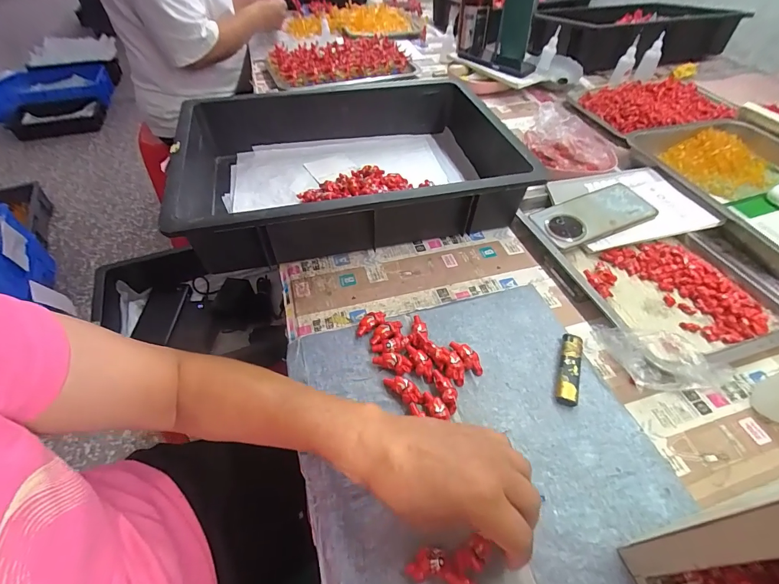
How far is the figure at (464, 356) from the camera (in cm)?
37.9
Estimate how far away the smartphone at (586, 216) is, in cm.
51.2
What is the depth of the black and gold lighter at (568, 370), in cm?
37.6
